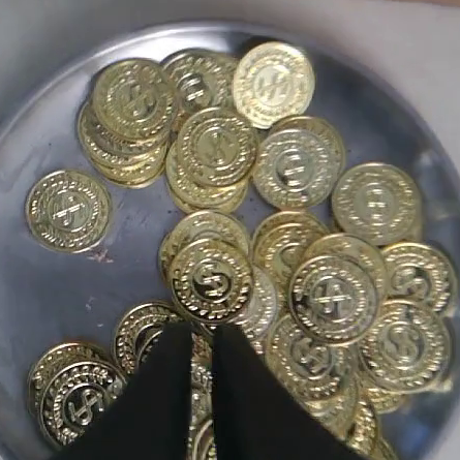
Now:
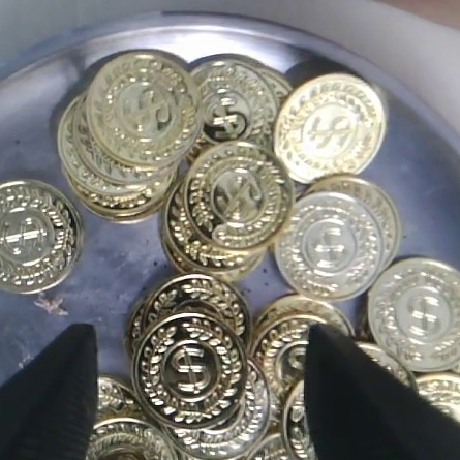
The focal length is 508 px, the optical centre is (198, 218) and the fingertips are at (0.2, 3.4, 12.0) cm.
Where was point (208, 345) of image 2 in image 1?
[221, 259]
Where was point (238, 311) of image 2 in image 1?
[237, 232]
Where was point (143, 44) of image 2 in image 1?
[124, 55]
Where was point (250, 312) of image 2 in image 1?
[247, 231]
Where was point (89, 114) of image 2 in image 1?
[97, 111]
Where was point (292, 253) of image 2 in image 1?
[267, 181]
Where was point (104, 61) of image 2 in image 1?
[99, 73]
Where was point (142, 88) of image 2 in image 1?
[130, 85]
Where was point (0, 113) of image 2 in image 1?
[34, 124]
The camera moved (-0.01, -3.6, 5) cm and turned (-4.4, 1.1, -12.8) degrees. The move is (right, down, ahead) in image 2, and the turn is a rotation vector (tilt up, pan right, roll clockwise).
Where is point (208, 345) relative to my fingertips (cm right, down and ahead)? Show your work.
In image 1: (221, 259)
Lens distortion: small
Corrected for the turn = (221, 259) rotated by (4.4, -1.1, 12.8) degrees = (206, 223)
Disparity in y = 223 − 345 = -122 px
Pixels from centre = 223 − 218 = 5 px
Depth = (focal length × move down − pixels from centre × move ahead) / disparity = (508 × (-3.6) − 5 × 5) / (-122) = (-1828.8 − 25) / (-122) = -1853.8 / (-122) = 15.2 cm
Right of the camera = (x − centre x) × depth / focal length = (208 − 198) × 15.2 / 508 = 0.3 cm
Down from the camera = (y − centre y) × depth / focal length = (345 − 218) × 15.2 / 508 = 3.8 cm
From the fingertips = (right, down, depth) − fingertips = (0.3, 3.8, 15.2) − (0.2, 3.4, 12.0) = (0.1, 0.4, 3.2) cm
Would closing now pinch that exact spot? no
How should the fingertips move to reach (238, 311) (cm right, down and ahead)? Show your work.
In image 1: (237, 232)
Lens distortion: small
Corrected for the turn = (237, 232) rotated by (4.4, -1.1, 12.8) degrees = (228, 201)
Disparity in y = 201 − 311 = -110 px
Pixels from centre = 201 − 218 = -17 px
Depth = (focal length × move down − pixels from centre × move ahead) / disparity = (508 × (-3.6) − (-17) × 5) / (-110) = (-1828.8 − (-85)) / (-110) = -1743.8 / (-110) = 15.9 cm
Right of the camera = (x − centre x) × depth / focal length = (238 − 198) × 15.9 / 508 = 1.3 cm
Down from the camera = (y − centre y) × depth / focal length = (311 − 218) × 15.9 / 508 = 2.9 cm
From the fingertips = (right, down, depth) − fingertips = (1.3, 2.9, 15.9) − (0.2, 3.4, 12.0) = (1.1, -0.5, 3.9) cm
Would closing now pinch that exact spot? no
